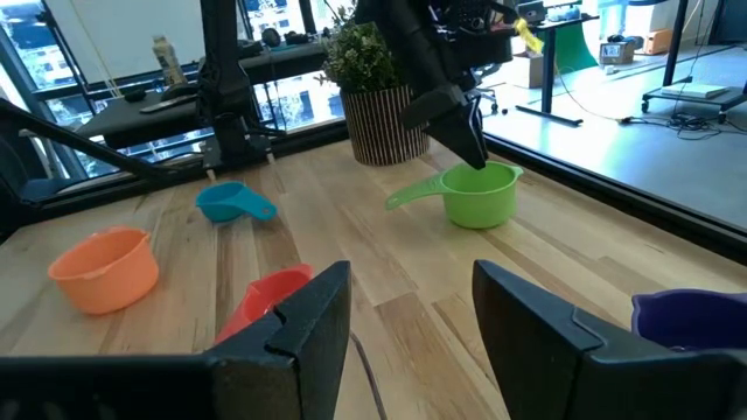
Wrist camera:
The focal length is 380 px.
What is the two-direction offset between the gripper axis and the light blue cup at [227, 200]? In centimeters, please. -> 21.1 centimeters left, 10.2 centimeters down.
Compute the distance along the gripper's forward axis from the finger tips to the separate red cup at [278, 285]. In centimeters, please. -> 18.5 centimeters.
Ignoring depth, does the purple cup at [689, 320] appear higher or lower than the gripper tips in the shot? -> Lower.
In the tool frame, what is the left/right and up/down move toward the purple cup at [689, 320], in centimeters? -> 17.7 centimeters right, 8.6 centimeters down.
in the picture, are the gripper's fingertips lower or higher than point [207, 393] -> Higher.
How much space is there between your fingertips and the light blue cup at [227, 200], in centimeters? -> 43.5 centimeters.
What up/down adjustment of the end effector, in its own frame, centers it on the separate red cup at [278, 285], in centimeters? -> 11.7 centimeters down.
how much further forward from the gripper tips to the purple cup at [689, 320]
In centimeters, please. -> 9.4 centimeters.
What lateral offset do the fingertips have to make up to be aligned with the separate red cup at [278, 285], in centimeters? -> 9.9 centimeters left.
